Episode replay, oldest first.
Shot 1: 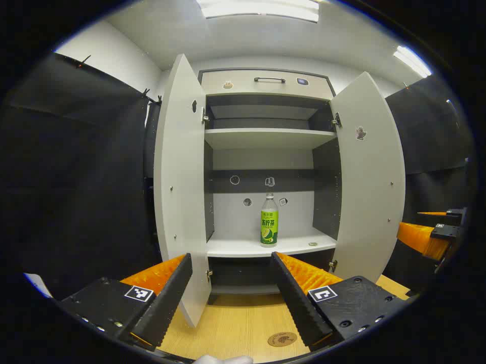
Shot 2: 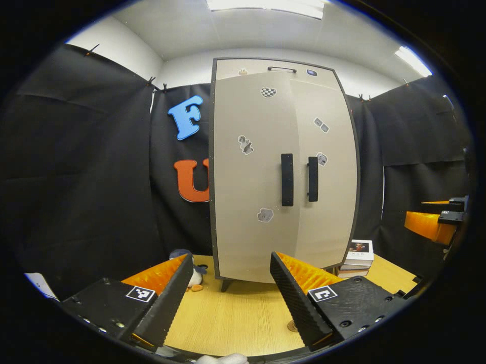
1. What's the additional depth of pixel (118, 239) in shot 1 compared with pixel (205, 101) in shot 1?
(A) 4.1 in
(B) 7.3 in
B
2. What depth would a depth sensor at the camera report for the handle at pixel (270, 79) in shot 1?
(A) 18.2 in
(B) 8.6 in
A
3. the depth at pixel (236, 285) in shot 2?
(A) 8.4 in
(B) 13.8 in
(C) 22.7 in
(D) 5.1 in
C
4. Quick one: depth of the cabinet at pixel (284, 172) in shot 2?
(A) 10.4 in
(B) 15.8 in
B
